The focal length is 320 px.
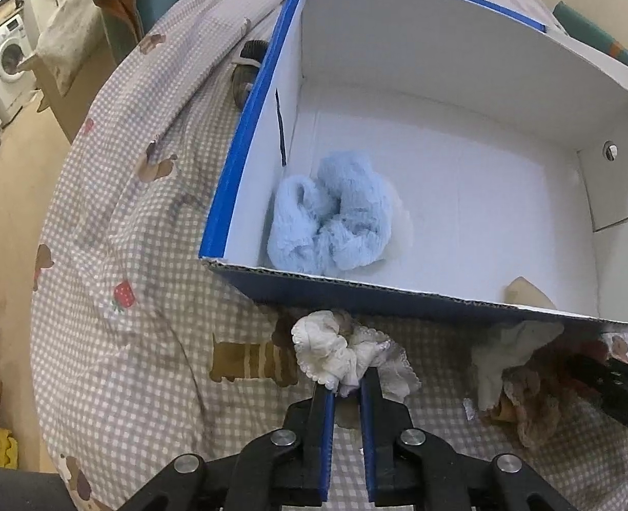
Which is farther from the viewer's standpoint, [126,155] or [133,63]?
[133,63]

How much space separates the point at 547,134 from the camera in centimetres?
26.5

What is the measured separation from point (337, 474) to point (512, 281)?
0.655 ft

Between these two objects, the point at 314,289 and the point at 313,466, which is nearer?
the point at 313,466

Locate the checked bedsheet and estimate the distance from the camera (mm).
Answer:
(145,252), 219 mm

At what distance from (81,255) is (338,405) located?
257mm

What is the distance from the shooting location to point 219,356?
0.625 feet

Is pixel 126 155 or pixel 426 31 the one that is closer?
pixel 426 31

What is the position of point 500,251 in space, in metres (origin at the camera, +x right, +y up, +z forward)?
(0.154, 0.007, 0.231)

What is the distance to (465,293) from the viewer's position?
0.219 m

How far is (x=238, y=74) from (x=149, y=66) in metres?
0.115

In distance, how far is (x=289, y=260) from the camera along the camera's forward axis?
0.195m

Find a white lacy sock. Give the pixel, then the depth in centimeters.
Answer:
(335, 349), 11.5 centimeters

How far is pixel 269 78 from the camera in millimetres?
139

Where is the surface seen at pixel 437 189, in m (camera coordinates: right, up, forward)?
(0.102, 0.057, 0.246)

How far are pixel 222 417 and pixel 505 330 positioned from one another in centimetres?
17.5

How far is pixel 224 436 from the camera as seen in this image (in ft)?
0.534

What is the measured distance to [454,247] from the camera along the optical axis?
0.757ft

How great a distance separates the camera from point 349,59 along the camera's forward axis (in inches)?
9.71
